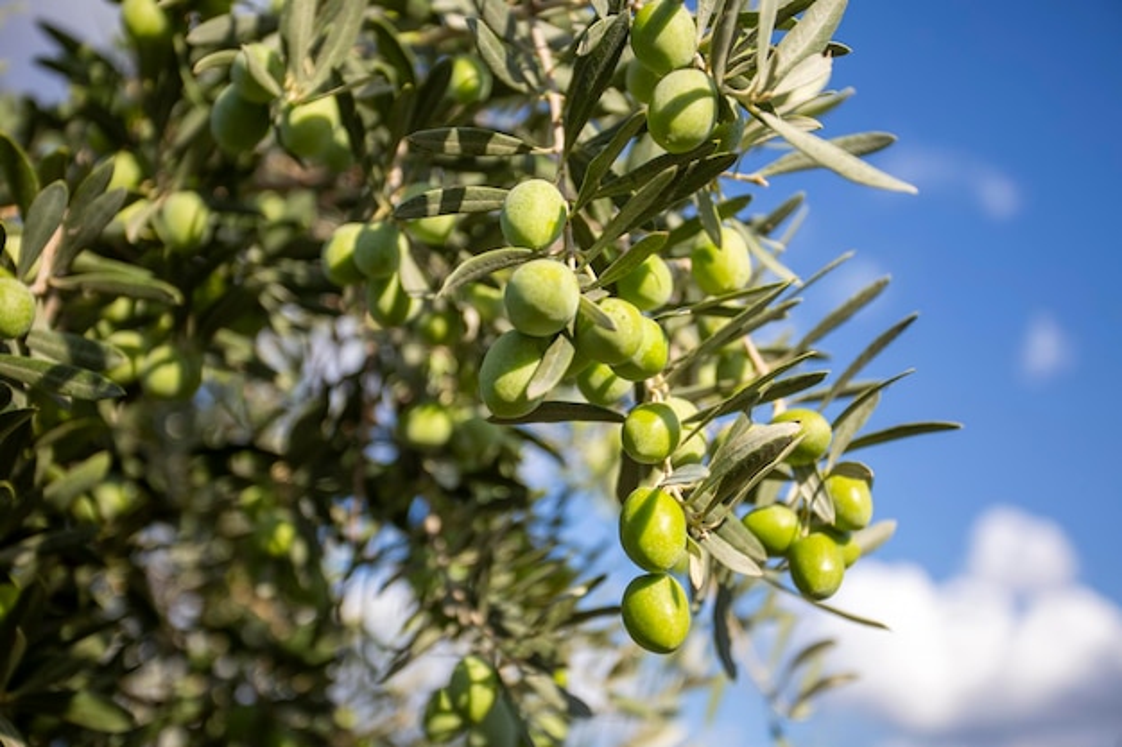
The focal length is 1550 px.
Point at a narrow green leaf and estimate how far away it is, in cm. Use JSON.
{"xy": [832, 154], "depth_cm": 40.5}
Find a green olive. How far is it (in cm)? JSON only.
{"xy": [653, 529], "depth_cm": 40.9}
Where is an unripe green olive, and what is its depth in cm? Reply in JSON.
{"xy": [511, 373], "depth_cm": 41.0}
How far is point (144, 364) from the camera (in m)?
0.584
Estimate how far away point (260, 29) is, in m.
0.585
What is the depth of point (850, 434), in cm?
47.4
